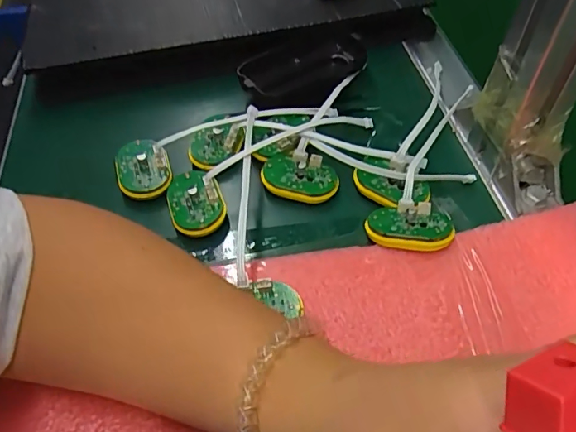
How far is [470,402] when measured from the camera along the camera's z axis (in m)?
0.136

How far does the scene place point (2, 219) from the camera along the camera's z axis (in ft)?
0.714

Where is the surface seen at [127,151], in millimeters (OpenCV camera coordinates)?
(-118, -47, 350)

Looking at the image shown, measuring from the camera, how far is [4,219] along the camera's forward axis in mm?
218

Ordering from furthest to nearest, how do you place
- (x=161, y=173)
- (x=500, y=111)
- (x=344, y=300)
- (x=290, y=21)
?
(x=290, y=21) > (x=161, y=173) > (x=500, y=111) > (x=344, y=300)

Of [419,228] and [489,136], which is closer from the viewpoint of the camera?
[419,228]

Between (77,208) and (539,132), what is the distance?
28.3cm

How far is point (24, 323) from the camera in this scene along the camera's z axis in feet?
0.694

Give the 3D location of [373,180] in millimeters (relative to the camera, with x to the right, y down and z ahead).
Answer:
(59, -25, 317)

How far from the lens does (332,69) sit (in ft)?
1.266

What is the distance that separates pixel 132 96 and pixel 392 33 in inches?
9.42

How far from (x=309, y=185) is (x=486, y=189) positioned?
0.130 m

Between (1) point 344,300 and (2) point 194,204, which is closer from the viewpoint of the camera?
(1) point 344,300

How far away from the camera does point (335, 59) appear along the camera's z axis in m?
0.405

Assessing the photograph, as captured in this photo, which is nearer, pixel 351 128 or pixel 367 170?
pixel 367 170

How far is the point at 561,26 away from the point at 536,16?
19 mm

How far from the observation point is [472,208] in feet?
1.099

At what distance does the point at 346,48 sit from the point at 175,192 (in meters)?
0.207

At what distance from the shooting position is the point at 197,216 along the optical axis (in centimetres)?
30.9

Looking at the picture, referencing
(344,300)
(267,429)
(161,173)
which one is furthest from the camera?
(161,173)

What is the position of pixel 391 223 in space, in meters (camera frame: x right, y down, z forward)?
(0.065, 0.005, 0.291)

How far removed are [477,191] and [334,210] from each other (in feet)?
0.349

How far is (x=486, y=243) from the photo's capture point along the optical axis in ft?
0.953
